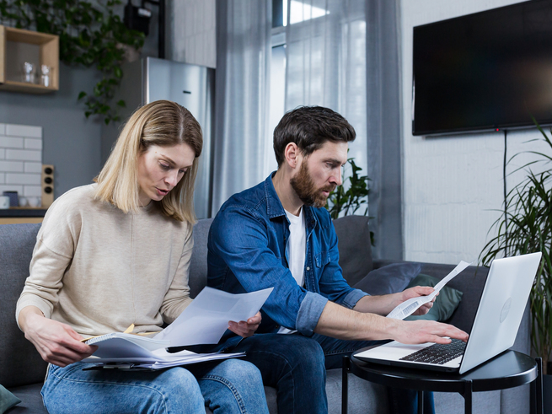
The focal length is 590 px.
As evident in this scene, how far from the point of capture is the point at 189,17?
15.2 ft

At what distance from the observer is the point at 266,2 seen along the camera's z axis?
12.5 feet

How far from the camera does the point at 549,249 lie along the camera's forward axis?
223cm

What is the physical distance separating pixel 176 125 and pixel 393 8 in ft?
6.54

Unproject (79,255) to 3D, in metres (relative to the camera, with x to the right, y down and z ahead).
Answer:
(-0.47, 0.11, 1.43)

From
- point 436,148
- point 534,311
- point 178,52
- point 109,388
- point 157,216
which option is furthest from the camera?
point 178,52

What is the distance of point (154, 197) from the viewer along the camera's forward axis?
1525 mm

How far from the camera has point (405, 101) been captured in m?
3.10

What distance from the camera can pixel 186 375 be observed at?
124 cm

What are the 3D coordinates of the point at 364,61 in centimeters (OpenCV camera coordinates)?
(48, -78, 318)

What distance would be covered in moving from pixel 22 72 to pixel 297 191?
3.33 m

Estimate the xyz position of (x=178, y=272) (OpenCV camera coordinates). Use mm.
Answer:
(-277, 186, 1682)

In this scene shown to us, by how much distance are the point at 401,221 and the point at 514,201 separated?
1.89 feet

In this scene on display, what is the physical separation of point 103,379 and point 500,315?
0.86 metres

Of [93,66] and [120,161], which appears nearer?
[120,161]

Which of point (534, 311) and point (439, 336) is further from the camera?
point (534, 311)

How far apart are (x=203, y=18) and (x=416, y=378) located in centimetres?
385

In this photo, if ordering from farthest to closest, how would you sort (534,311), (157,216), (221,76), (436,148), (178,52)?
(178,52) → (221,76) → (436,148) → (534,311) → (157,216)

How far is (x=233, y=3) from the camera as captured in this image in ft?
13.1

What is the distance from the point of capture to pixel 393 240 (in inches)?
119

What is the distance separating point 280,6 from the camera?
386 centimetres

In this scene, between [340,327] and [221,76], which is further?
[221,76]

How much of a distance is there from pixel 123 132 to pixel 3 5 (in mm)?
3215
